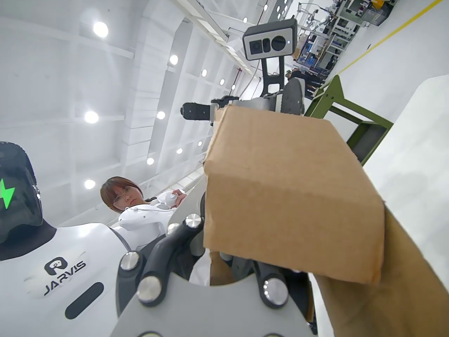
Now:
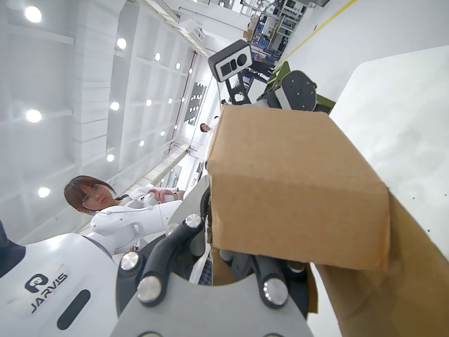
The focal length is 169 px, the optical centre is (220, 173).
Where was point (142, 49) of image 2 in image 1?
[191, 65]
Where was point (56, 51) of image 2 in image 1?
[118, 63]
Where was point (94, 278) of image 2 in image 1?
[110, 272]
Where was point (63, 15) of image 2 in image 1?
[126, 32]
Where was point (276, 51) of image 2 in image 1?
[324, 70]
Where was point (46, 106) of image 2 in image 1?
[104, 110]
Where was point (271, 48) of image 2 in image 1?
[318, 66]
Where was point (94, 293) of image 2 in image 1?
[107, 287]
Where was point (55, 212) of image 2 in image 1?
[96, 204]
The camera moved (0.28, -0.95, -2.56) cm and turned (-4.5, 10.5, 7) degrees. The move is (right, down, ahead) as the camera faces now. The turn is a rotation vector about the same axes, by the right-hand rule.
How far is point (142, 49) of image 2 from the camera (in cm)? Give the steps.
Same point in image 1: (191, 65)
Lens distortion: too large to triangulate
Estimated depth ≈ 395.5 cm
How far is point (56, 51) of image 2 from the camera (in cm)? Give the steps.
Same point in image 1: (118, 63)
Lens distortion: too large to triangulate
Estimated depth ≈ 261.7 cm
